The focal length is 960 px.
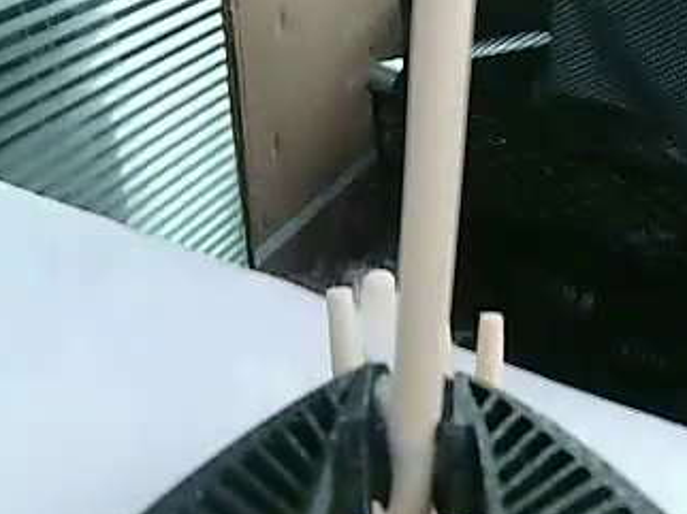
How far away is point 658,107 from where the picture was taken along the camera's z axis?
637mm

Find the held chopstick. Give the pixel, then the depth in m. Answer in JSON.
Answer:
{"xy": [442, 60], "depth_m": 0.118}

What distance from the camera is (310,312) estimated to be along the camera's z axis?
1.406 feet

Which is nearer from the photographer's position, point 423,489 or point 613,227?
point 423,489

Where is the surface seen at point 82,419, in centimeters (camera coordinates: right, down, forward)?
(-9.7, 6.1, 37.6)

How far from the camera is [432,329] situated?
5.08 inches

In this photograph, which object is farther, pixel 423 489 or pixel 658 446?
pixel 658 446

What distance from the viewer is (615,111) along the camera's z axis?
0.67m

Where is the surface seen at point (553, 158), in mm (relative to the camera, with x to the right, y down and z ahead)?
(159, -75, 718)

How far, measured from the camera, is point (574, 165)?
2.325 feet

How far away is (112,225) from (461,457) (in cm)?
37.6

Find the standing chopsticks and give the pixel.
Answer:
[368, 314]

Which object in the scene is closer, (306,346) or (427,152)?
(427,152)

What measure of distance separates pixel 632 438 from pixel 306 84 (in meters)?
0.76

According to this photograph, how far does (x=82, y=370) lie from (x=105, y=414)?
28 mm

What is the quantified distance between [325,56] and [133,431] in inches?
30.14

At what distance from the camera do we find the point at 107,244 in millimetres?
462

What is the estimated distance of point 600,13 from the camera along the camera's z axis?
0.64 metres

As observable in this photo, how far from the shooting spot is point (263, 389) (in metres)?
0.39
